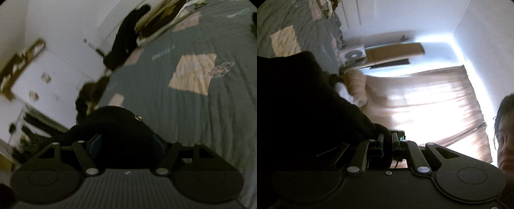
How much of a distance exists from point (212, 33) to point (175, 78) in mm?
303

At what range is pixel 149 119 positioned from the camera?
437 mm

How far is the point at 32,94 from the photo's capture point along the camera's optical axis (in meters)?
1.626

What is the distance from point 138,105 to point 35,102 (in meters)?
1.990

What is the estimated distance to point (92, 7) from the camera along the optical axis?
109.8 cm

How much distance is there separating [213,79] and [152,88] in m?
0.286

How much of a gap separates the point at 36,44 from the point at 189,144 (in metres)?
2.787

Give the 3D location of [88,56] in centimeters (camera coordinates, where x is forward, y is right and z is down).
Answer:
(189.4, -67.7, -90.0)

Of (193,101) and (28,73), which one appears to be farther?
(28,73)

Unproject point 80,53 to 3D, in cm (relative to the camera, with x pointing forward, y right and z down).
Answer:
(186.6, -83.8, -97.6)

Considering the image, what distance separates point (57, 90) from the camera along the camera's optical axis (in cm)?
196.0

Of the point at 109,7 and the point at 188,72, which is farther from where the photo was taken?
the point at 109,7

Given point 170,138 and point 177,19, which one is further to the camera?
point 177,19

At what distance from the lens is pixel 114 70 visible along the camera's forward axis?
127.5cm

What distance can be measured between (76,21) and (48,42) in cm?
92.8

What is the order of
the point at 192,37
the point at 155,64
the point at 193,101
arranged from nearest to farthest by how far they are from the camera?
the point at 193,101, the point at 192,37, the point at 155,64

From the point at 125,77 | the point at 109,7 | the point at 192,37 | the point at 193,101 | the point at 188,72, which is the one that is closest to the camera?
the point at 193,101

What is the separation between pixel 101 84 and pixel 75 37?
1161mm

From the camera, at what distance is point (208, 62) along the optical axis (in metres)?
0.323

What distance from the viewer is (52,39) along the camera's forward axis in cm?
166.0

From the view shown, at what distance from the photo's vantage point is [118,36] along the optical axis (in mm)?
1001

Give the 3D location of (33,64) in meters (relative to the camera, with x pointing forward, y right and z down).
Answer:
(1.679, -1.828, -0.840)

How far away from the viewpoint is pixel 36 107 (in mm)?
1650
